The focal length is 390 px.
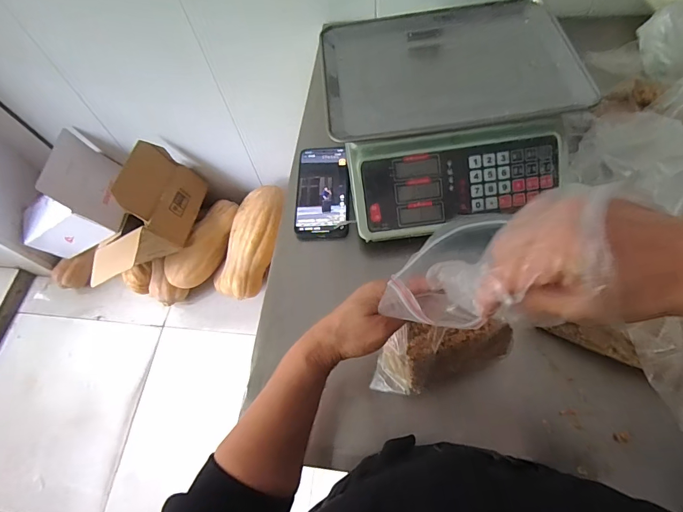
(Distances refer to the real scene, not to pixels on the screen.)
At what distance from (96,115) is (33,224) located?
0.442m

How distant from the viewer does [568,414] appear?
0.435 m

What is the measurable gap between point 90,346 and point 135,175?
67.7 cm

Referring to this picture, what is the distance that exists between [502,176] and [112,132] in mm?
1105

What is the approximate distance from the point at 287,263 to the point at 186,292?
37.24 inches

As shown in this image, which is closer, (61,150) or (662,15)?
(662,15)

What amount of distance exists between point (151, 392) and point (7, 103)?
963 mm

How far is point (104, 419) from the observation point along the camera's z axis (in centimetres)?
124.3

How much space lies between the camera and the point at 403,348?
397mm

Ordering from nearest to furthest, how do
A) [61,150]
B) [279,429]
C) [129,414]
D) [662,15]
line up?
1. [279,429]
2. [662,15]
3. [61,150]
4. [129,414]

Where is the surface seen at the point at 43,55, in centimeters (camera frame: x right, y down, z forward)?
(-72.6, -48.6, 94.4)

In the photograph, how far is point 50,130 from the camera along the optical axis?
46.19 inches

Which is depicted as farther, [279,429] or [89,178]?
[89,178]

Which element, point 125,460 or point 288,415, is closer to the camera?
point 288,415

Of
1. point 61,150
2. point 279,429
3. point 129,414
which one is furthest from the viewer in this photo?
point 129,414

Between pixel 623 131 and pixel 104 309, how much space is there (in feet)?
5.240

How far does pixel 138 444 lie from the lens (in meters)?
1.237

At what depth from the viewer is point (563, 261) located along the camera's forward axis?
0.183m

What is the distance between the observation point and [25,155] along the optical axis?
127.7 centimetres

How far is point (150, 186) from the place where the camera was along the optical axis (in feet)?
3.699

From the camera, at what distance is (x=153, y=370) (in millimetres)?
1317

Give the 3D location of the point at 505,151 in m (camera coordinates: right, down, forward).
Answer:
(0.210, -0.134, 0.498)

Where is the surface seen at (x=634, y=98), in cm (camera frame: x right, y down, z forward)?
(41.7, -22.5, 55.3)
